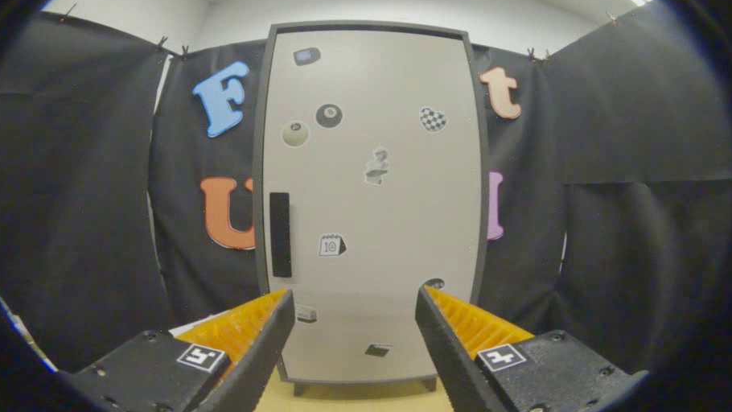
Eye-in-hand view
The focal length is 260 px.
<question>Which one is closer to the lens, the shoe cabinet near (374,204) or point (269,20), in this image?</question>
<answer>The shoe cabinet near (374,204).</answer>
<question>I'm checking: point (327,72) further than 300 millimeters from the camera? Return a boolean.</question>
<answer>True</answer>
<question>the depth at point (380,311), in mm?</question>
<answer>439 millimeters.</answer>
<question>Tell me the distance from the camera to point (336,64). (in mm)</question>
<answer>396 millimeters.</answer>
<question>What distance separates point (461,265) from the camera, in mm?</question>
<answer>437 millimeters.</answer>
<question>how far is it the shoe cabinet near (374,204) to point (269,20)
(in mm)</question>
<answer>1607 millimeters.</answer>
